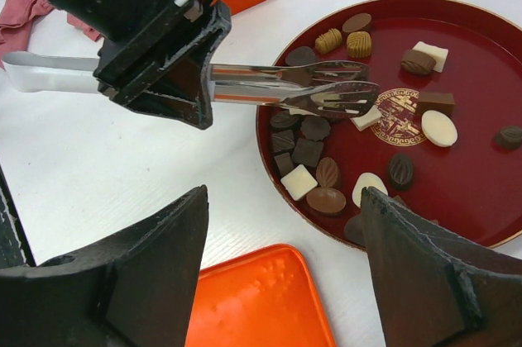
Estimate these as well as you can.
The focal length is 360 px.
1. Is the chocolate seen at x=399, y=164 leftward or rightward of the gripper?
It's right for the chocolate seen at x=399, y=164.
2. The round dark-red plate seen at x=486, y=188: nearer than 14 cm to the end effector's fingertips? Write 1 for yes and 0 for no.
0
